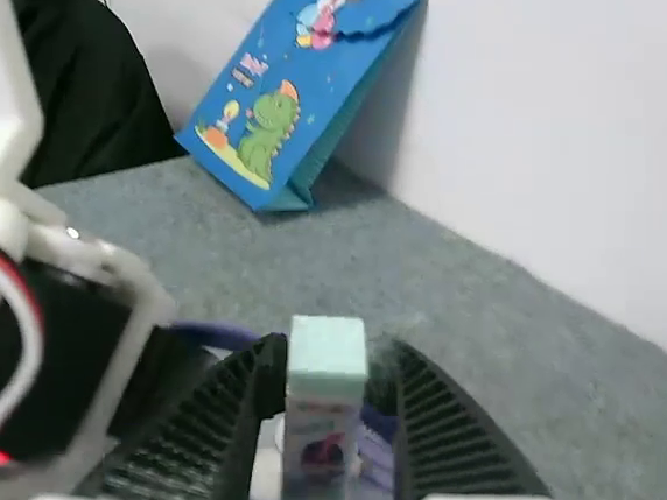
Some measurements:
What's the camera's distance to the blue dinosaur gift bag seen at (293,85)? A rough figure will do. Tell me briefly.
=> About 0.56 m.
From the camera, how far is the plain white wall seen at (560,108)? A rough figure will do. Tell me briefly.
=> 0.44 m or so.
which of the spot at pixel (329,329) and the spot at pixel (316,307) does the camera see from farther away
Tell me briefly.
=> The more distant is the spot at pixel (316,307).
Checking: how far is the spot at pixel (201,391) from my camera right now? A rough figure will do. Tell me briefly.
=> I'd say 0.10 m.
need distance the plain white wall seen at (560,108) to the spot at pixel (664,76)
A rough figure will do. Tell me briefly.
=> Close to 0.08 m.
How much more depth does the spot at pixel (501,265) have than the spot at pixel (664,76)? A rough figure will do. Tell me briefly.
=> 0.13 m farther.
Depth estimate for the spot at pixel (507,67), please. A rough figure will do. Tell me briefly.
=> 0.46 m, roughly.
